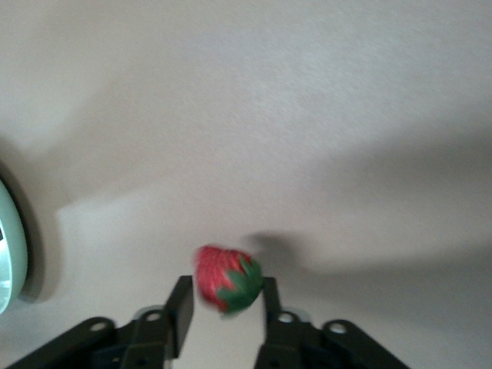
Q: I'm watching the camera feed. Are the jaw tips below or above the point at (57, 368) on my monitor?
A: Above.
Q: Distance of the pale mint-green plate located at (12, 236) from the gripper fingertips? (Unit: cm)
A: 23.7 centimetres.
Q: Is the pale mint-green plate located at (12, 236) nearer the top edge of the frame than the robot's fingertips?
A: Yes.
